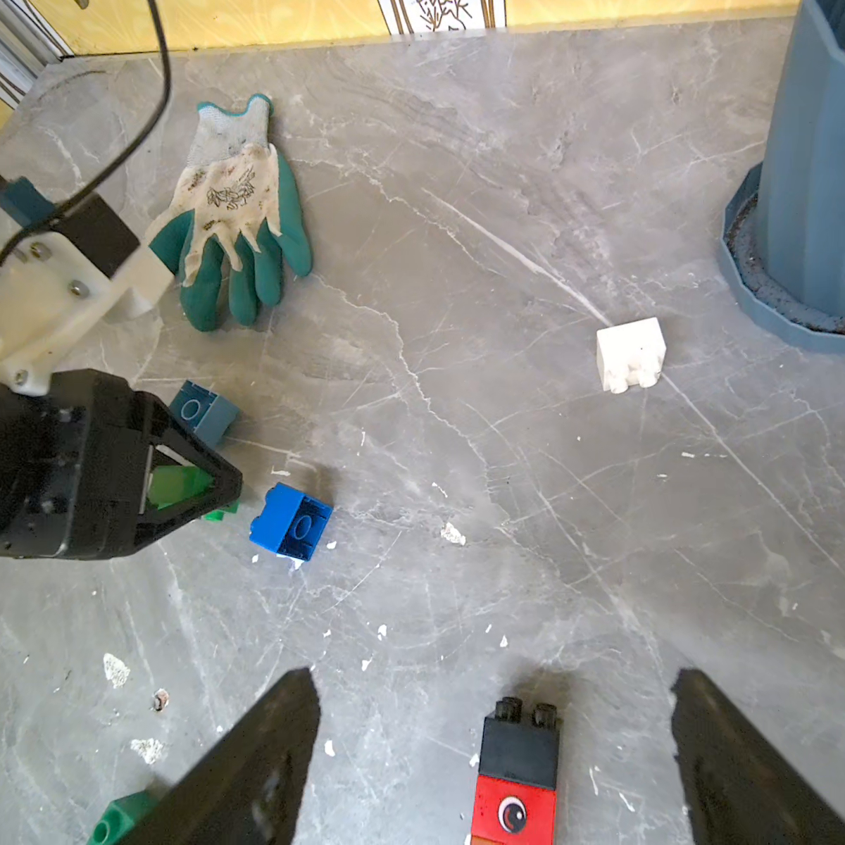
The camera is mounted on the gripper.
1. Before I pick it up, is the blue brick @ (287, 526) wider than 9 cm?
no
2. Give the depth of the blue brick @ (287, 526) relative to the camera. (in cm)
25.0 cm
